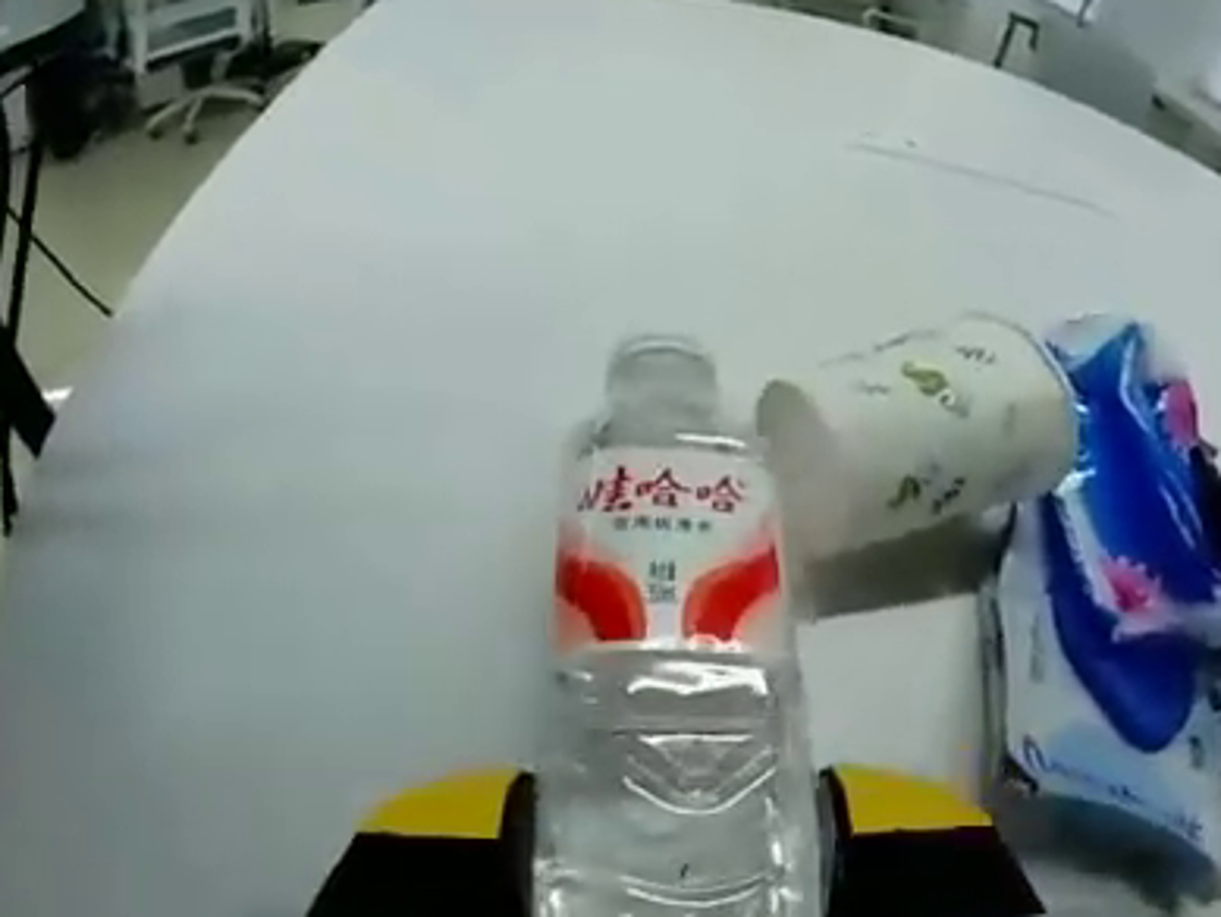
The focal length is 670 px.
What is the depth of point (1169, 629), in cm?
17.3
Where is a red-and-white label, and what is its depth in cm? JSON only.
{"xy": [670, 532], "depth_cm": 13.4}
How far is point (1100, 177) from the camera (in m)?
0.587
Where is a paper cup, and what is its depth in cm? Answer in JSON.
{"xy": [936, 425], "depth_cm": 16.8}
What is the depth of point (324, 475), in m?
0.193
